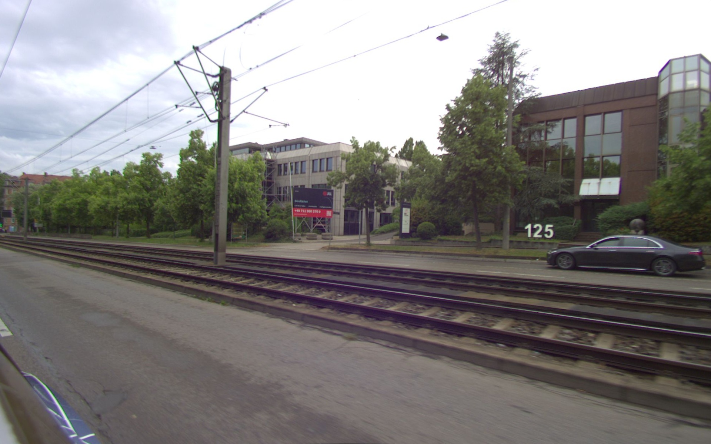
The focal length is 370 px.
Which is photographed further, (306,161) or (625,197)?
(306,161)

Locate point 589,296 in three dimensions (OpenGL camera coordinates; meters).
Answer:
(4.49, -1.38, -6.93)

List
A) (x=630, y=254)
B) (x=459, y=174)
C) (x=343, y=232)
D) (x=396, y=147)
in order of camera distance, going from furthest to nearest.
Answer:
(x=343, y=232), (x=396, y=147), (x=459, y=174), (x=630, y=254)

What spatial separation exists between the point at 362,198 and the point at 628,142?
64.5 ft

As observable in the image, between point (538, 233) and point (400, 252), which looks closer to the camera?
point (400, 252)

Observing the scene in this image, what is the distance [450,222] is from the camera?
3187cm

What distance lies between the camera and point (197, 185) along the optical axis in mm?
39228

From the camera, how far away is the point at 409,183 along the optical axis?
41447 mm

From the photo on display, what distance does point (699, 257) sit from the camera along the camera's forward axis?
12924 millimetres

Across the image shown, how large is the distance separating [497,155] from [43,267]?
2260 centimetres

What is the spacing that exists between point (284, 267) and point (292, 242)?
2484 cm

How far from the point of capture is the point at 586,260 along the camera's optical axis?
49.5 feet

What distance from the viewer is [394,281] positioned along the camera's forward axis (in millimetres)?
9932

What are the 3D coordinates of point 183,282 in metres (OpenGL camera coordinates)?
(-4.58, -1.67, -10.16)

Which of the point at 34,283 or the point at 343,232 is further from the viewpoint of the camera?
the point at 343,232

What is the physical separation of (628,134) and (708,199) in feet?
44.6

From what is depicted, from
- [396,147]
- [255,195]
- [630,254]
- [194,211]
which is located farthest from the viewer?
[194,211]

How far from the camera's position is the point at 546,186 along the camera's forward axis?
27.0 m

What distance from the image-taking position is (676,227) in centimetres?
2025

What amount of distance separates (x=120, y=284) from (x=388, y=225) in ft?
131

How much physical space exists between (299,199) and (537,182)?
22867mm

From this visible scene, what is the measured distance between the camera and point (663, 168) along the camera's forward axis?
2570 centimetres

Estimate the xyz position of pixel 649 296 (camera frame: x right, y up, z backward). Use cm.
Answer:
(619, -153, -763)
